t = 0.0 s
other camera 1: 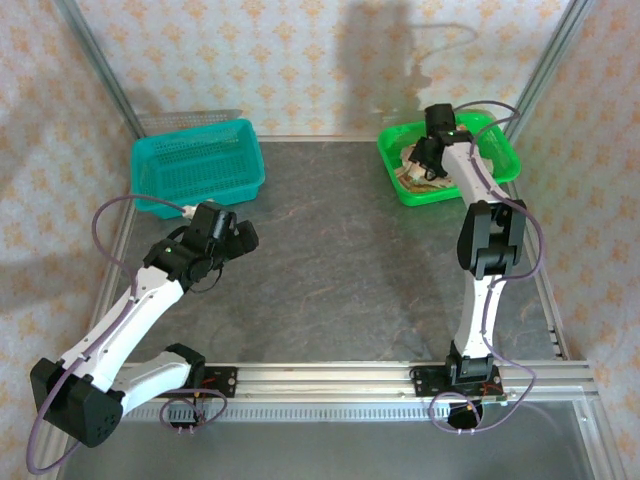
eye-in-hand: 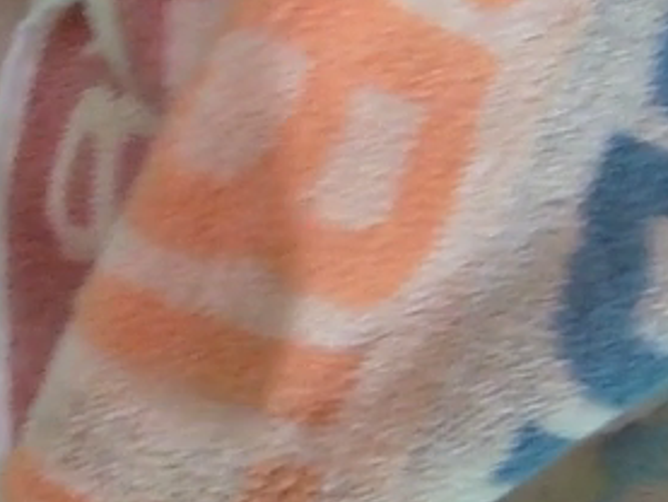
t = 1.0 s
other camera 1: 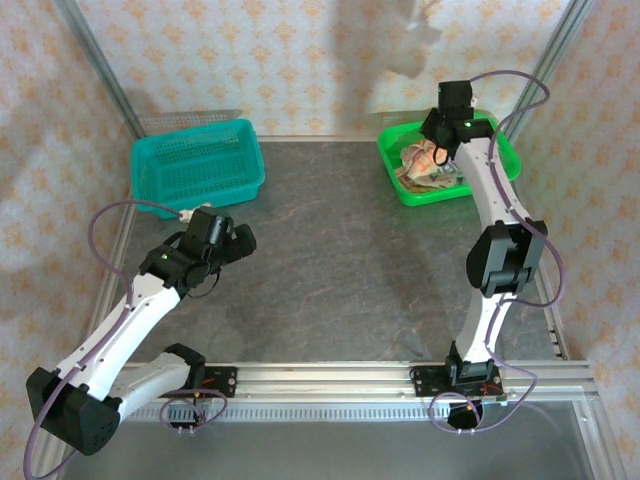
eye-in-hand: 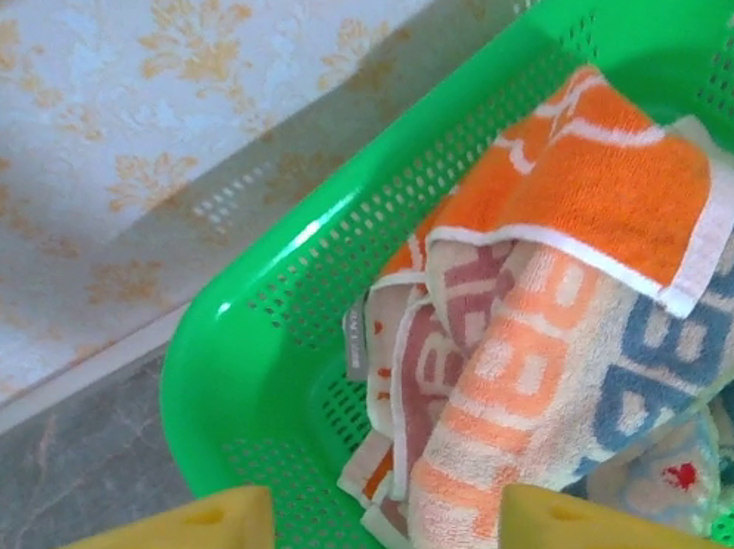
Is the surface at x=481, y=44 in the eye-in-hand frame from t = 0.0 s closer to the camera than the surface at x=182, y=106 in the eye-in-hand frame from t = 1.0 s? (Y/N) Y
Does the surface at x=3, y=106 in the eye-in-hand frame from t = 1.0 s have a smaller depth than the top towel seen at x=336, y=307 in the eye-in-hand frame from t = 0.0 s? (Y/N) N
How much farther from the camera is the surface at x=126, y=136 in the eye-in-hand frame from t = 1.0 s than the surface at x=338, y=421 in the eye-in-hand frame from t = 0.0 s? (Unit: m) 0.196 m
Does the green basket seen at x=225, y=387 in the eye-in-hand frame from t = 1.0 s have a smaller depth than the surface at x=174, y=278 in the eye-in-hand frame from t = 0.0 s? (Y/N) N
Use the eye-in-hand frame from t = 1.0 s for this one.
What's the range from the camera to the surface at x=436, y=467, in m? 0.226 m
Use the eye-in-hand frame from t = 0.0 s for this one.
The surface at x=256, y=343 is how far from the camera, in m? 0.110 m
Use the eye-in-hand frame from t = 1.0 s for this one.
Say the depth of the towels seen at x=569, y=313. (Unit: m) 0.224 m
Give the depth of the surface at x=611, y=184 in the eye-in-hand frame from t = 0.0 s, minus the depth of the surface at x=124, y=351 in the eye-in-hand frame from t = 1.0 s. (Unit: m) -0.313 m
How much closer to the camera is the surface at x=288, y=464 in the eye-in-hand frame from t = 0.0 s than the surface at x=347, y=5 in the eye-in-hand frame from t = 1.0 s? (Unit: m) 0.184 m
